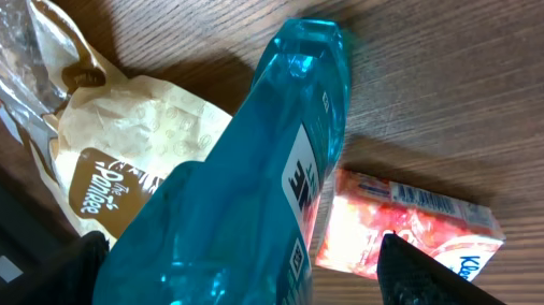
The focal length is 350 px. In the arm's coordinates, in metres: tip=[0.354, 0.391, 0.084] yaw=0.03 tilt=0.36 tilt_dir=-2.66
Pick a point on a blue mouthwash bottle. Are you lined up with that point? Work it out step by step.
Blue mouthwash bottle: at (209, 256)
Going straight down, the gripper lands at: (309, 93)
Error right in the image ≈ 0.001 m
Error up in the image ≈ 0.026 m, ignoring height (the point only appears below the landing spot because of the viewpoint)
Image right, in the arm's axes = (cos(yaw), sin(yaw)) = (cos(0.03), sin(0.03)) = (1.000, 0.030)
Image up, in the arm's axes = (-sin(yaw), cos(yaw)) = (-0.030, 1.000)
Move = error right * image right + error up * image up = 0.001 * (1.000, 0.030) + 0.026 * (-0.030, 1.000) = (0.000, 0.026) m
Target = tip + move = (0.354, 0.391) + (0.000, 0.026) = (0.354, 0.417) m
Distance to move = sqrt(0.000^2 + 0.026^2) = 0.026 m
Lined up (within 0.02 m)? 0.026 >= 0.02, so no
